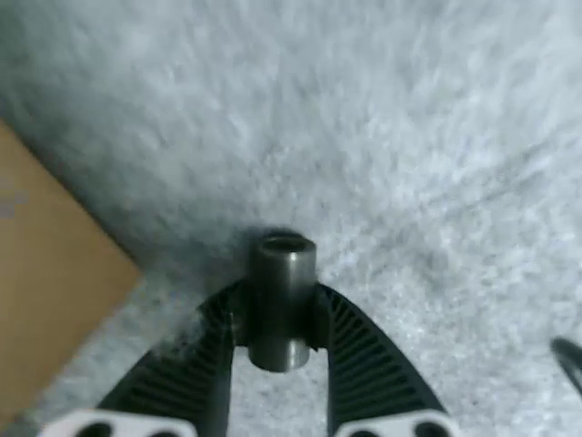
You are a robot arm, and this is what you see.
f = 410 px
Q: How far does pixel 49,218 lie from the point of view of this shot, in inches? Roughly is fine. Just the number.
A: 4
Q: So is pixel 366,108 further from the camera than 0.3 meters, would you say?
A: no
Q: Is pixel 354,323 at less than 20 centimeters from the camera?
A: yes
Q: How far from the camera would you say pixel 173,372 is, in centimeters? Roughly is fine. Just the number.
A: 9
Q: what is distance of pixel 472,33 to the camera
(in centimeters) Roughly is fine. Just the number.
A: 10
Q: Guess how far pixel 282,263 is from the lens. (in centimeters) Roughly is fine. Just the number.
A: 11
